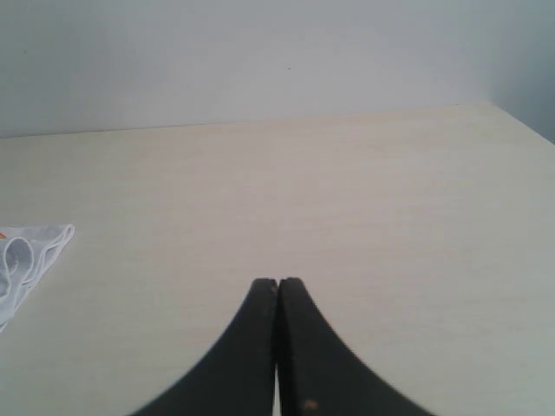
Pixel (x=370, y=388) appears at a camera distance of 68 millimetres.
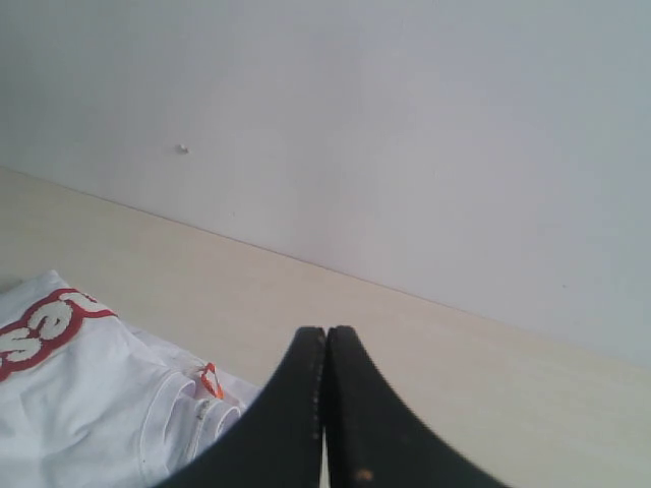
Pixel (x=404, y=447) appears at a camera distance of 70 millimetres.
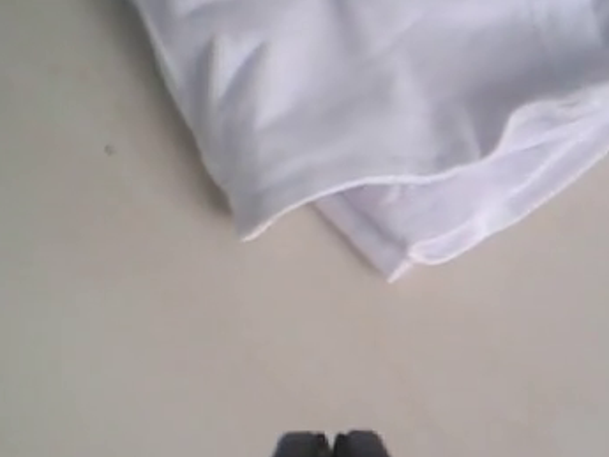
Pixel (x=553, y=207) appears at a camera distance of 300 millimetres.
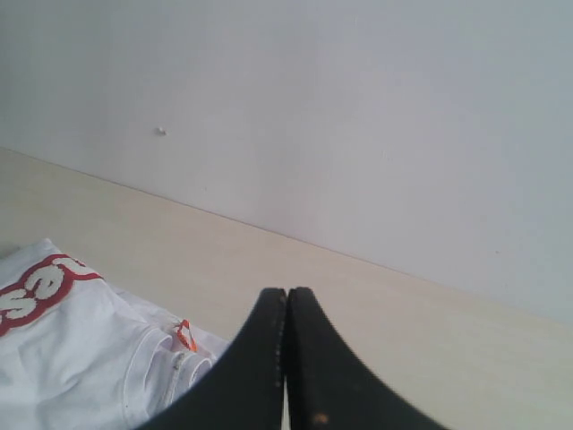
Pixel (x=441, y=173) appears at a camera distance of 582 millimetres.
